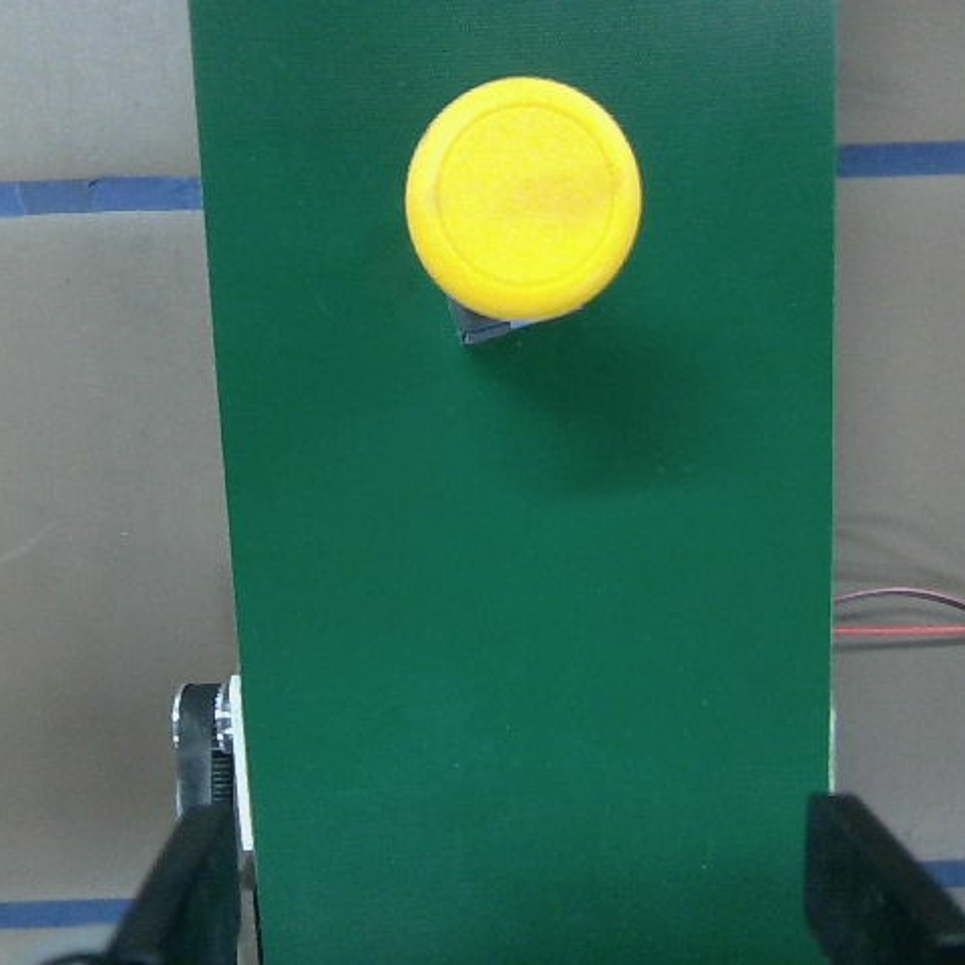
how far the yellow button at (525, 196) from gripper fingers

10.4cm

